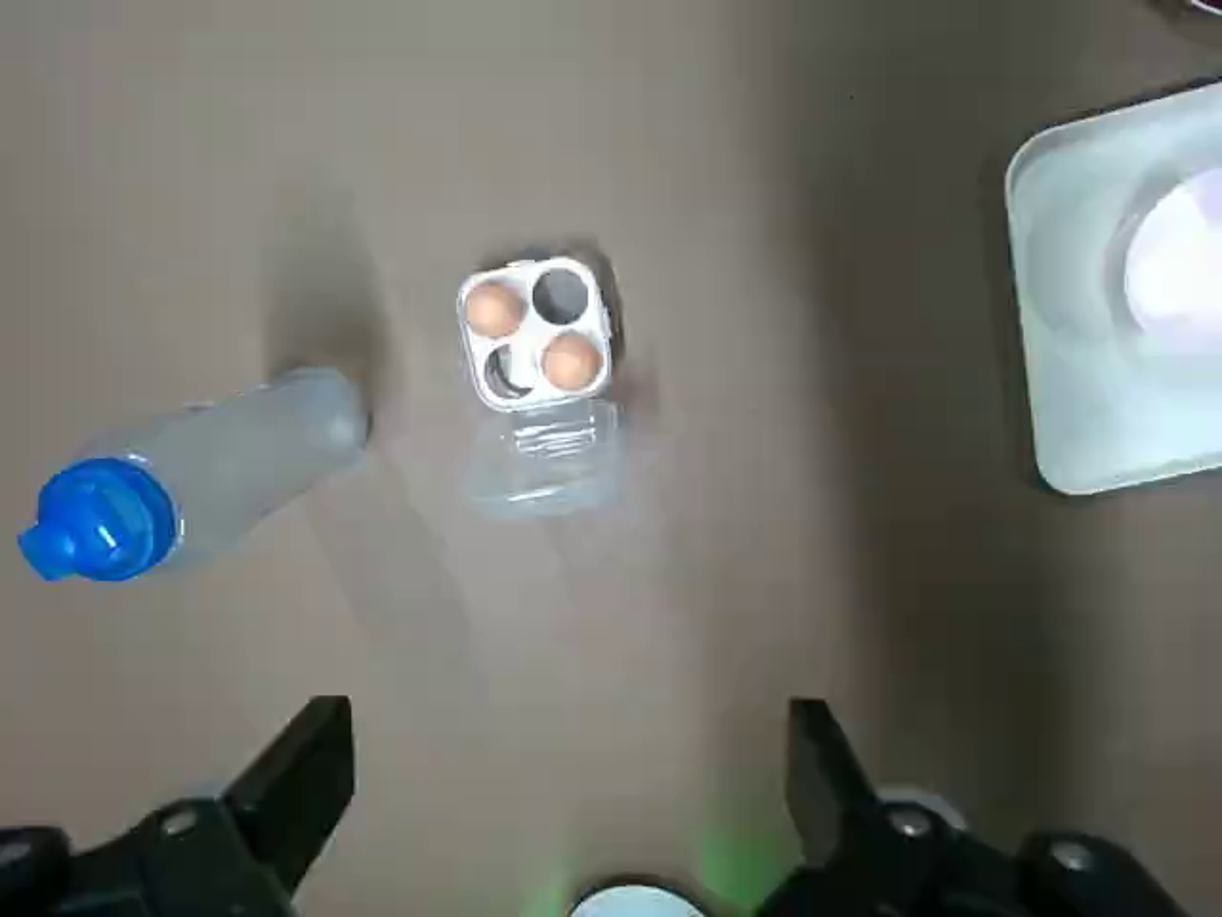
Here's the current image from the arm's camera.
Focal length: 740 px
The estimated width of the brown egg near column 569, row 358 is 4.2 cm.
